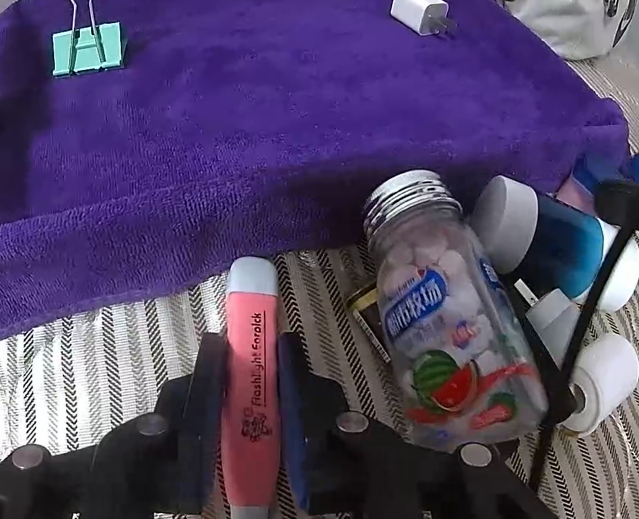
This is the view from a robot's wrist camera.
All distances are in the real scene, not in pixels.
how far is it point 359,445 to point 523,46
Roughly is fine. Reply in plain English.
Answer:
About 26 centimetres, straight-line.
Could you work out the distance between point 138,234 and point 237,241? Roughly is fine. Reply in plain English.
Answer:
I get 3 centimetres.
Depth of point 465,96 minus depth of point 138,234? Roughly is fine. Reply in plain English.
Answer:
It's 10 centimetres deeper.
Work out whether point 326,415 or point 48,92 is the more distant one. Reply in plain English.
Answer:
Point 48,92.
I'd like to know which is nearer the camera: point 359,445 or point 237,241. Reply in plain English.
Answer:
Looks like point 359,445.
